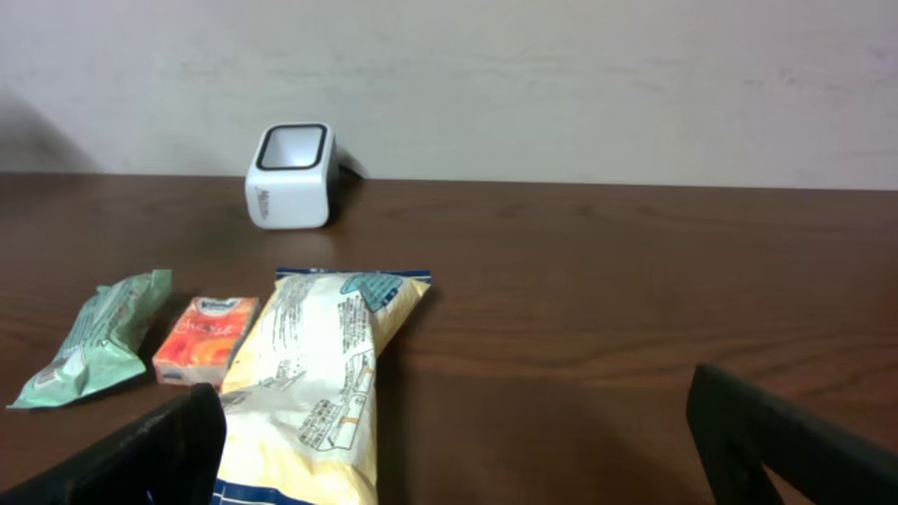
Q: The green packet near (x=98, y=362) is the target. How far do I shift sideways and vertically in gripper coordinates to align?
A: 9.0 inches left, then 4.7 inches down
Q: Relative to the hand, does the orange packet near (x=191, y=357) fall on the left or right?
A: left
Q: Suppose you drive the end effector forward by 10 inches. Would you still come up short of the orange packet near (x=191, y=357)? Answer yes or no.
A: no
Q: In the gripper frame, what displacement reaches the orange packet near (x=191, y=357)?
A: 6.7 inches left, then 4.6 inches down, then 6.7 inches forward
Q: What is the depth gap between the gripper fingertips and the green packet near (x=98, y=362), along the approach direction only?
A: about 6.5 inches
